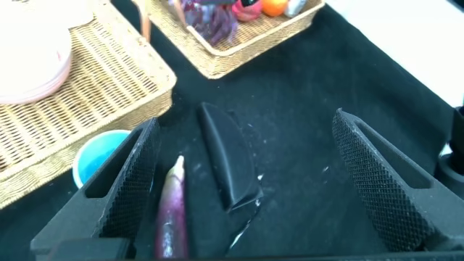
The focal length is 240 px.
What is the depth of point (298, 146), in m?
0.445
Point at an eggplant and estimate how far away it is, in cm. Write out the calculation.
Location: (172, 210)
Edge pixels: (159, 206), (184, 206)
Span in the image = 184 - 159 = 25 px
Actual span ≈ 3.2 cm
Depth = focal length * actual span / span in the image = 240 * 3.2 / 25 = 30.7 cm
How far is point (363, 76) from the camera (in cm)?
60.6
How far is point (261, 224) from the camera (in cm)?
35.6
